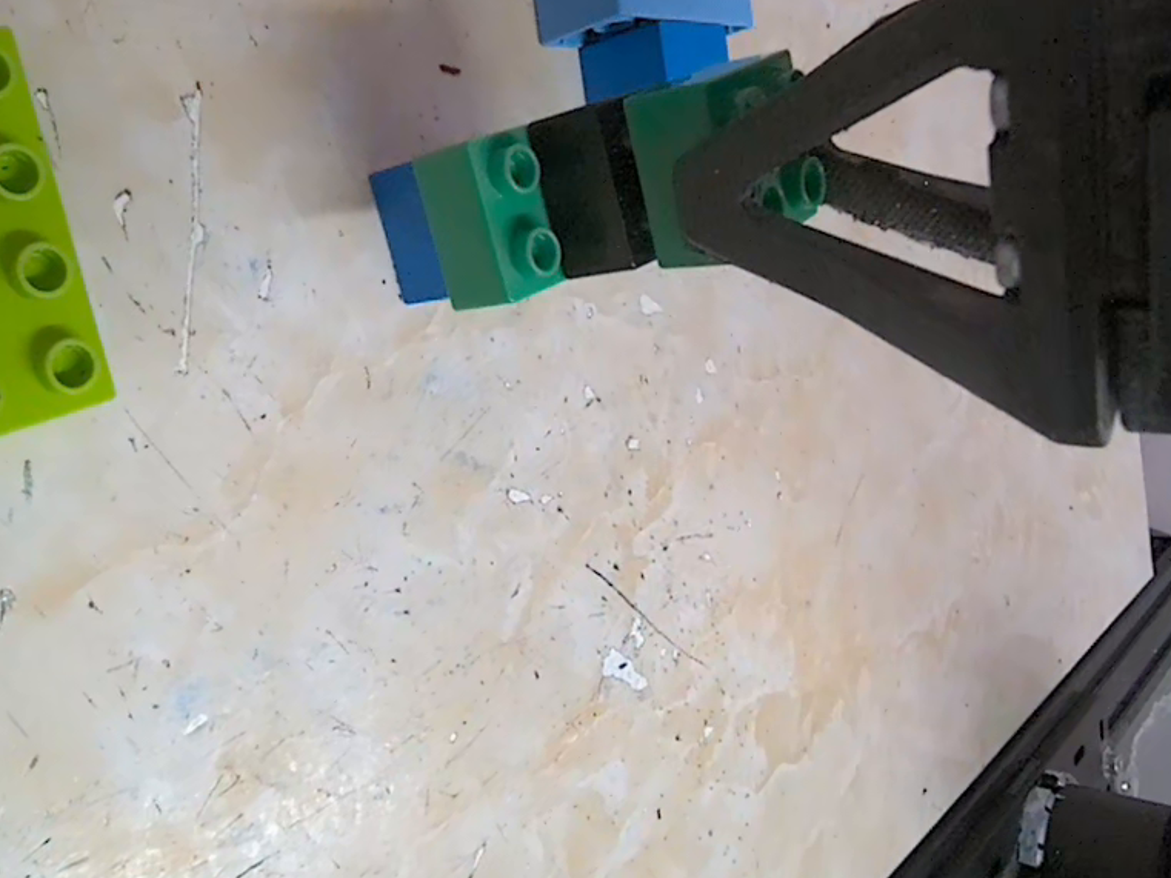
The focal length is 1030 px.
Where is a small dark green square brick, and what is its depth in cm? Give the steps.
Location: (471, 179)
Opposite edges: (434, 236), (545, 206)
Size in the image = √((545 − 434)² + (236 − 206)²) = 115 px
Actual size ≈ 2.4 cm
Depth = focal length × actual size / size in the image = 1030 × 2.4 / 115 = 21.5 cm
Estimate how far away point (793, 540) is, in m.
0.378
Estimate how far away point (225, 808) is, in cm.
21.9
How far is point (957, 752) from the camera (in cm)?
46.6
